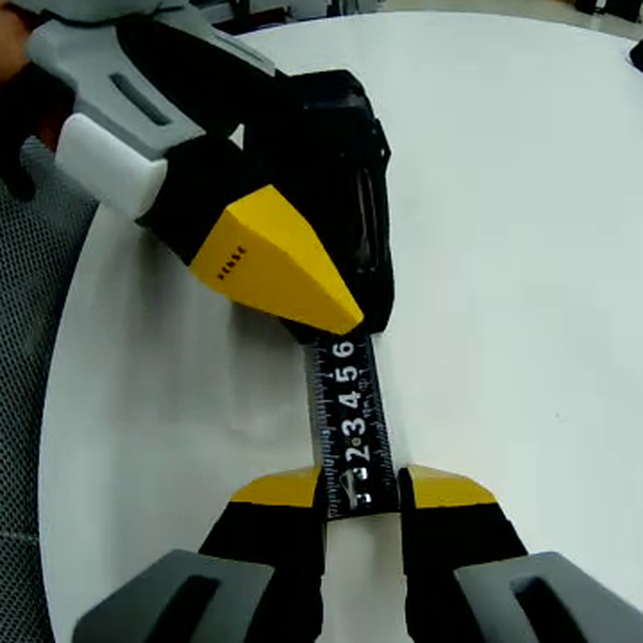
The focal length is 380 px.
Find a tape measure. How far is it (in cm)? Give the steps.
Location: (350, 436)
Opposite edges: (314, 433), (384, 420)
Apparent size = √((384 - 314)² + (433 - 420)²) = 71 px
Physical size ≈ 2.4 cm
Depth = focal length × physical size / apparent size = 380 × 2.4 / 71 = 12.8 cm
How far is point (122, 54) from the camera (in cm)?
8.7
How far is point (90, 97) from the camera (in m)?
0.072
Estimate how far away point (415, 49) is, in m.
0.311
